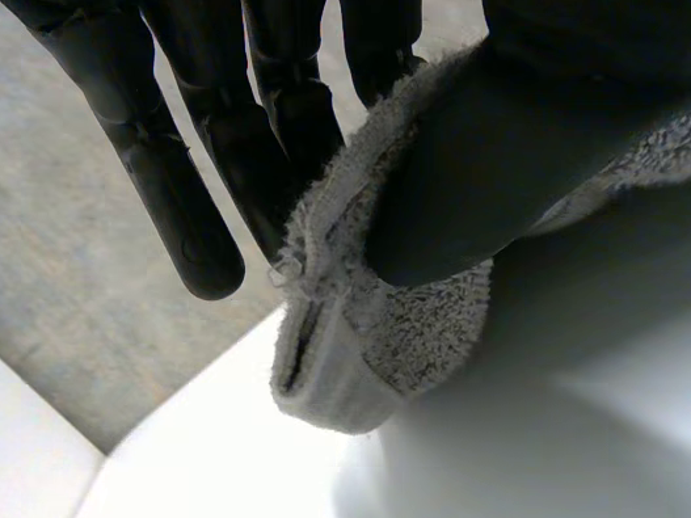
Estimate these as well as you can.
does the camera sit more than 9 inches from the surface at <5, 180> yep
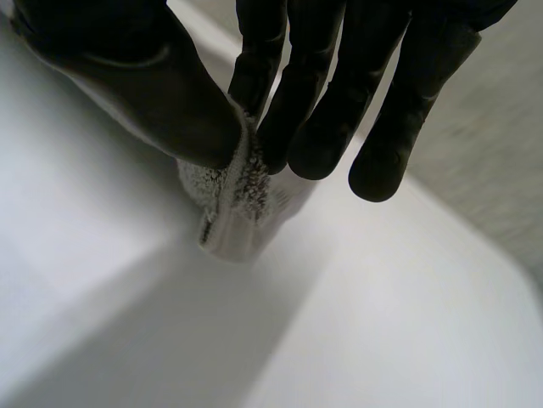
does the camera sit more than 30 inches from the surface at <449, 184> nope
